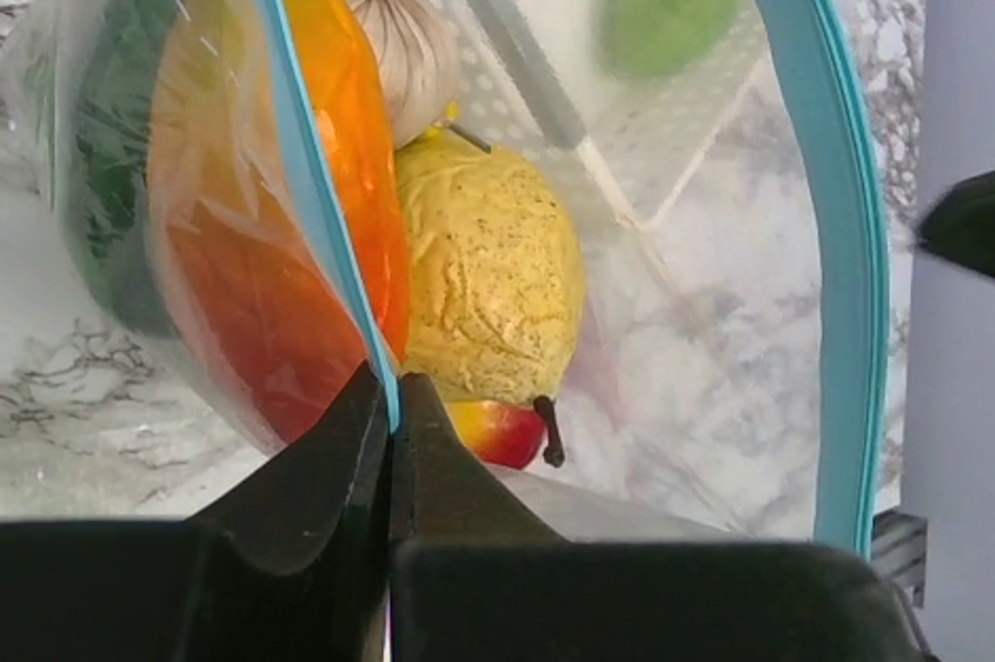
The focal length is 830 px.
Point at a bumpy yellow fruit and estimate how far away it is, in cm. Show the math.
Pixel: (498, 273)
Edge pixels: (487, 155), (498, 399)
Span in the image = sqrt((498 - 487)**2 + (399 - 155)**2) = 244 px
Physical span ~ 6.2 cm
Depth = focal length * physical span / span in the image = 830 * 6.2 / 244 = 21.1 cm
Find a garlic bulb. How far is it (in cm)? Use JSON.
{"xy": [410, 34], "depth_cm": 19.1}
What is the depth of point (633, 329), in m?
0.52
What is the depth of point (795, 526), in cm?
67.3
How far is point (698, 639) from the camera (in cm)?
3.2
